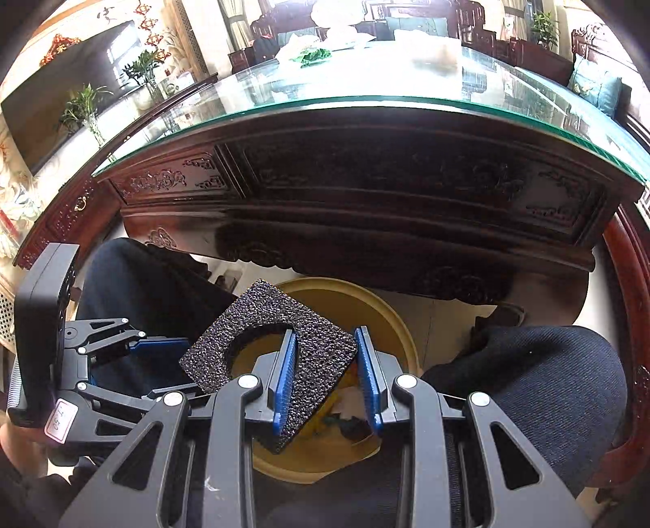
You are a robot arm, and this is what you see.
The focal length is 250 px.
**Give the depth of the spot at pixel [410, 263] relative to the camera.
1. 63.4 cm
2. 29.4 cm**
2

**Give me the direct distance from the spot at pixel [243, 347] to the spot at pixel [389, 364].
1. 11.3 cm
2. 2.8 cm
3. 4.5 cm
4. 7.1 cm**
4

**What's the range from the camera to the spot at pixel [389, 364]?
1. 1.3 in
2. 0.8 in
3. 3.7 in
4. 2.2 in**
3

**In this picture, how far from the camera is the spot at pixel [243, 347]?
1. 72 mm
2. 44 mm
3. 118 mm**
3

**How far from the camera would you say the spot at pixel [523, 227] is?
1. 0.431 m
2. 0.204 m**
2

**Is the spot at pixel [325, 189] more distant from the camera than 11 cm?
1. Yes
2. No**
1

